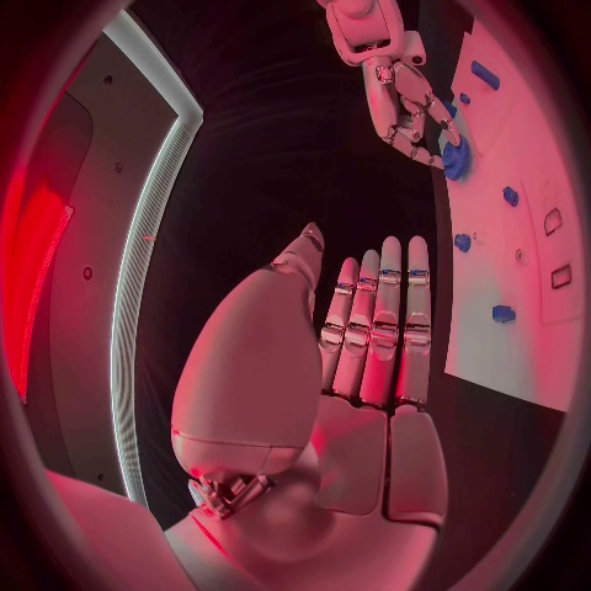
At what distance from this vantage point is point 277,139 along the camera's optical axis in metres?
0.880

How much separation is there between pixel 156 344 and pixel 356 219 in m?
1.331

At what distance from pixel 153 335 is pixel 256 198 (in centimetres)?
100.5

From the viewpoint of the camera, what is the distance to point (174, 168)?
1042 mm

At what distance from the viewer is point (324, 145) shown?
0.782 m

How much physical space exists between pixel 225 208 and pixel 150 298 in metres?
0.786

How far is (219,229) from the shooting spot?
0.889m

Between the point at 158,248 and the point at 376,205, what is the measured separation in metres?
1.543

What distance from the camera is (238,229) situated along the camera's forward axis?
849 millimetres

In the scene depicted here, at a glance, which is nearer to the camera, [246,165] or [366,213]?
[366,213]

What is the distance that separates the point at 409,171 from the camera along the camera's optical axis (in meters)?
0.604

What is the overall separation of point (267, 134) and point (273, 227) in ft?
2.011

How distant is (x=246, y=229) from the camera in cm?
83.2

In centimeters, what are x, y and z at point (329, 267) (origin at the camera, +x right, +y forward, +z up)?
(12.7, 68.6, 9.6)

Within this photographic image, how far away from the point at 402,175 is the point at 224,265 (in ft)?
3.193

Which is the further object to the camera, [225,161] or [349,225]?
[225,161]

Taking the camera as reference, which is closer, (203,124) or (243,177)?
(243,177)

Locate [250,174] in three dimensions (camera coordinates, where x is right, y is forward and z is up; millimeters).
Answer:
(-289, 888, 591)

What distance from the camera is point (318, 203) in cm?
73.8

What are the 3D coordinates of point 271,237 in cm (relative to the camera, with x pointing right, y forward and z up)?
(-13.0, 78.3, 22.9)

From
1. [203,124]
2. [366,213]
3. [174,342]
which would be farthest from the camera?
[203,124]

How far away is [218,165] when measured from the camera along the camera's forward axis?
993mm

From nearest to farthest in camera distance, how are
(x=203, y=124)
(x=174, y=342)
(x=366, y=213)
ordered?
(x=366, y=213), (x=174, y=342), (x=203, y=124)
